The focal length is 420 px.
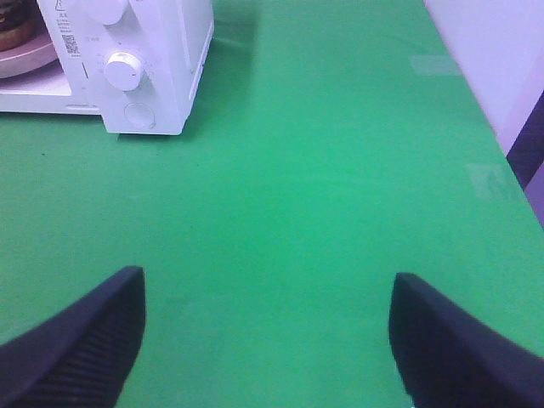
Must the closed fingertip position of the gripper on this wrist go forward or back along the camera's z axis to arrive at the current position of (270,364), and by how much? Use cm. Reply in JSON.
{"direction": "forward", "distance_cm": 22.9}

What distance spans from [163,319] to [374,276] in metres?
0.198

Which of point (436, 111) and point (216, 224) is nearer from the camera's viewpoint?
point (216, 224)

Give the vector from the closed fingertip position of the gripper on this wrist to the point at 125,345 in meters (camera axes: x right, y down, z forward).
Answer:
(-0.036, 0.007, -0.017)

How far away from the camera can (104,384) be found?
0.304 feet

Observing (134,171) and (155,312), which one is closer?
(155,312)

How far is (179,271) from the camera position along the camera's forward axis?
40.8 cm

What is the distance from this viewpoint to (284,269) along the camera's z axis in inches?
16.13

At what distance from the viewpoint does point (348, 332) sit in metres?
0.368

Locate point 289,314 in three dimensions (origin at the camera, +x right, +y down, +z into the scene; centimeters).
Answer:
(1.5, 11.2, 37.9)

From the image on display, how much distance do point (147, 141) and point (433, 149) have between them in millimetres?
354

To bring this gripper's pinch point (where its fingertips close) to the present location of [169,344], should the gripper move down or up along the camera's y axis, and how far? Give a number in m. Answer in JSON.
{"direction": "down", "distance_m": 0.101}

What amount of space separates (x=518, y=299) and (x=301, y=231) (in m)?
0.208

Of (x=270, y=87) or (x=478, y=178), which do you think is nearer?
(x=478, y=178)

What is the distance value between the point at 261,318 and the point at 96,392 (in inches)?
11.74

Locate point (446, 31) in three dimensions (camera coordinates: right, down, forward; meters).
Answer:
(0.287, -0.258, 0.707)

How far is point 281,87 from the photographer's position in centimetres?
61.3

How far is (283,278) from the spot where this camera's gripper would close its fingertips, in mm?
288

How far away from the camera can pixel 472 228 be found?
1.460 feet

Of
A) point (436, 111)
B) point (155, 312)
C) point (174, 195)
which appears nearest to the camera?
point (155, 312)

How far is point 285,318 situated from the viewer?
376mm

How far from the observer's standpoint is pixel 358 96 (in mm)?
599

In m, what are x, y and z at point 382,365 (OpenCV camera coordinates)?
(0.090, 0.144, 0.350)

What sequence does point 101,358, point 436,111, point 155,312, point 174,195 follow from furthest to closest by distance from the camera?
point 436,111
point 174,195
point 155,312
point 101,358

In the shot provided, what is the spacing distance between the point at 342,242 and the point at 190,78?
0.285m

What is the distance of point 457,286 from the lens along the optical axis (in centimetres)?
39.9

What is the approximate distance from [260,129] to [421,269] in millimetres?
261
